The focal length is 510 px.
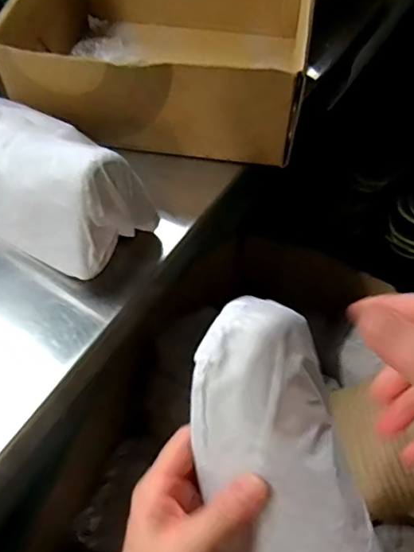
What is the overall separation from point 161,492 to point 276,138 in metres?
0.296

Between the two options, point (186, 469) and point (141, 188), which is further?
point (141, 188)

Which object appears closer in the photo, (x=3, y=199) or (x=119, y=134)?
(x=3, y=199)

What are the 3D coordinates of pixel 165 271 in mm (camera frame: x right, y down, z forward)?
(-36, -4, 441)

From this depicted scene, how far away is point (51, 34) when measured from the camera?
51.7 cm

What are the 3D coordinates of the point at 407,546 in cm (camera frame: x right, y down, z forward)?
(21.2, 28.7, 54.1)

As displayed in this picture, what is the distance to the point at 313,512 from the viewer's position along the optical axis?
0.955 ft

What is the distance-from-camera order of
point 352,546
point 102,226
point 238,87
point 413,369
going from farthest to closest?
point 238,87, point 102,226, point 352,546, point 413,369

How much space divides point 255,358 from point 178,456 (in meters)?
0.078

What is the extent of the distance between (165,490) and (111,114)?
12.40 inches

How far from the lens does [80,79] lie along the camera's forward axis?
0.427m

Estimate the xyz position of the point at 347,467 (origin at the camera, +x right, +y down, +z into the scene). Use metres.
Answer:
(0.152, 0.207, 0.553)

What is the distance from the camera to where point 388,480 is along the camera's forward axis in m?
0.524

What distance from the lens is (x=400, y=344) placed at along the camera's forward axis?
0.209 metres

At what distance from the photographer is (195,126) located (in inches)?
17.51

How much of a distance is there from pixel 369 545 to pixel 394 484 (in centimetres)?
25.4

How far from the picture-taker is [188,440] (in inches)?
12.35

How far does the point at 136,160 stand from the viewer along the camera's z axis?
49.6 cm

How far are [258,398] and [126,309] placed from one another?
0.158 m

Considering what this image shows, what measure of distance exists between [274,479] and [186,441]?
0.058 m

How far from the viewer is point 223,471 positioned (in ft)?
0.996

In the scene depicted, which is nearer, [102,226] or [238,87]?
[102,226]

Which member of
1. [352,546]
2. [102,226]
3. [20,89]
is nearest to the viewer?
[352,546]
